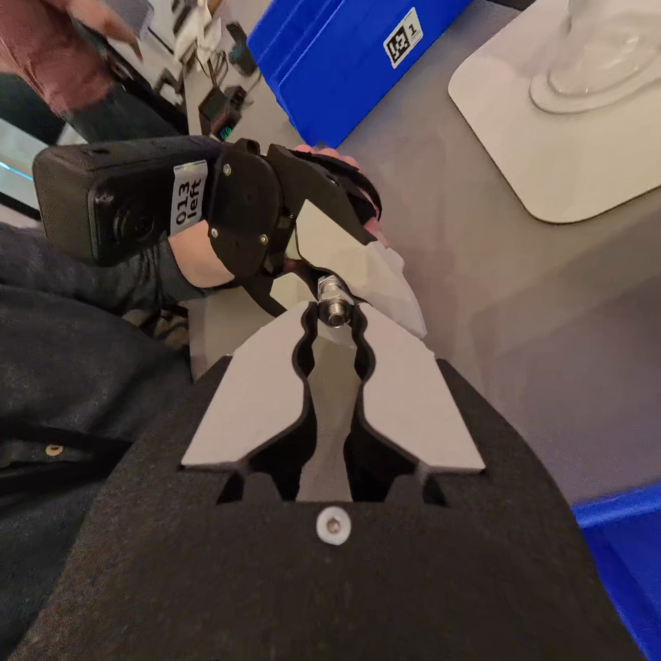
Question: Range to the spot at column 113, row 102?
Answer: From the lens, the spot at column 113, row 102 is about 129.1 cm away.

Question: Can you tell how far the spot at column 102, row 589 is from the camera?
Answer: The range from the camera to the spot at column 102, row 589 is 4.2 cm.

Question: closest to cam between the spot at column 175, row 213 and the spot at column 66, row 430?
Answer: Measured from the camera, the closer of the spot at column 175, row 213 and the spot at column 66, row 430 is the spot at column 175, row 213.

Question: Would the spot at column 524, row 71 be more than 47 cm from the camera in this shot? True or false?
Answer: False

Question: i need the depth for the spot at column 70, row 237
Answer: Seen from the camera, the spot at column 70, row 237 lies at a depth of 11.2 cm.

